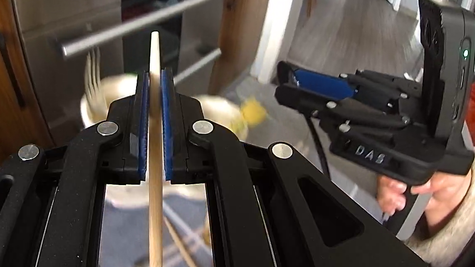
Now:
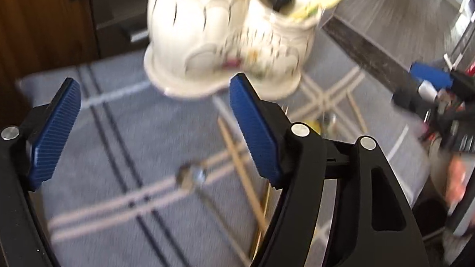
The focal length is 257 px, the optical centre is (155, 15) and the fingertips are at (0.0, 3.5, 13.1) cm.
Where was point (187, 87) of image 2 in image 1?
[132, 199]
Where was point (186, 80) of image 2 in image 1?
[130, 193]
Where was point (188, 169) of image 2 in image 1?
[142, 264]
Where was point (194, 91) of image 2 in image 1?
[139, 201]
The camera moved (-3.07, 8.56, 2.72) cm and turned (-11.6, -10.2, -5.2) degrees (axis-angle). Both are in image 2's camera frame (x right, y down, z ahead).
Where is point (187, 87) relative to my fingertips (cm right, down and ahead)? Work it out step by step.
Match in image 1: (132, 199)
Lens distortion: too large to triangulate
Depth ≈ 25.7 cm
Right of the camera ≈ 3.3 cm
Down from the camera ≈ 7.5 cm
From the fingertips = (right, down, depth) - fingertips = (3.3, 7.5, 25.7) - (0.0, 3.5, 13.1) = (3.3, 4.0, 12.6) cm
Would closing now pinch that exact spot? no
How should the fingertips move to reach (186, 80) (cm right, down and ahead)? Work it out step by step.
Match in image 1: (130, 193)
Lens distortion: too large to triangulate
Depth ≈ 25.2 cm
Right of the camera = (x - centre x) * depth / focal length = (186 - 155) * 25.2 / 257 = 3.0 cm
Down from the camera = (y - centre y) * depth / focal length = (80 - 15) * 25.2 / 257 = 6.4 cm
From the fingertips = (right, down, depth) - fingertips = (3.0, 6.4, 25.2) - (0.0, 3.5, 13.1) = (3.0, 2.9, 12.1) cm
Would closing now pinch that exact spot? no
